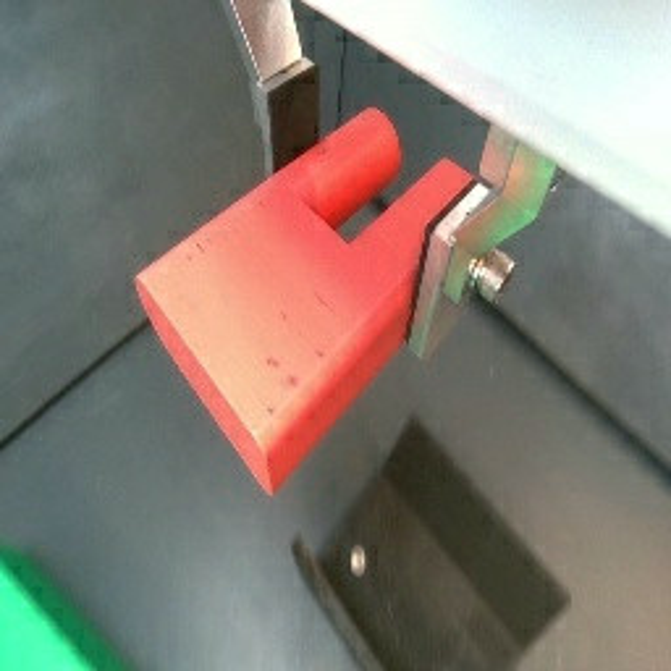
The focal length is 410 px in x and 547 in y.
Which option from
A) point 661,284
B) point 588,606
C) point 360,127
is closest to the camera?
point 360,127

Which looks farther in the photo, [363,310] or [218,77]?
[218,77]

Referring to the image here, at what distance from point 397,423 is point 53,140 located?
0.307m

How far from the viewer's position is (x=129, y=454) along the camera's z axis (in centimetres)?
31.2

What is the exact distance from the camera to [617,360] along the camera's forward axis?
0.302 meters

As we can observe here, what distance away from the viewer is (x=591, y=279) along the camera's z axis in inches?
12.14

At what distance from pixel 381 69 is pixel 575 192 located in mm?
196

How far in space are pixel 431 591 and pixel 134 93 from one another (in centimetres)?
35.8

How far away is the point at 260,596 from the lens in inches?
10.63

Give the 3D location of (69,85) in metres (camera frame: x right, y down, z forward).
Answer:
(-0.197, -0.145, 0.310)

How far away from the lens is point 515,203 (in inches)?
4.14

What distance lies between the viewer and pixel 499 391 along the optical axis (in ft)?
1.065

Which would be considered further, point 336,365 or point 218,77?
point 218,77

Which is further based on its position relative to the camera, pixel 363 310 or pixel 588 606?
pixel 588 606

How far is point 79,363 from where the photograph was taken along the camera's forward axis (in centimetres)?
33.1

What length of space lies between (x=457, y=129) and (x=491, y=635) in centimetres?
29.5

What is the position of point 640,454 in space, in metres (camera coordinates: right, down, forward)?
(0.231, 0.065, 0.300)

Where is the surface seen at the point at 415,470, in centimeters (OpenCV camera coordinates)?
(6.0, 6.8, 28.1)

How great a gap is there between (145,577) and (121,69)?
0.953 ft

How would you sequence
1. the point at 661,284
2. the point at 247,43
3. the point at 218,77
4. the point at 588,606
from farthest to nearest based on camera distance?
the point at 218,77, the point at 661,284, the point at 588,606, the point at 247,43

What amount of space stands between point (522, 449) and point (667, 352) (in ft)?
0.360

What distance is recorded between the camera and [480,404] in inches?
12.62

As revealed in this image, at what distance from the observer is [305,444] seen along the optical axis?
117mm
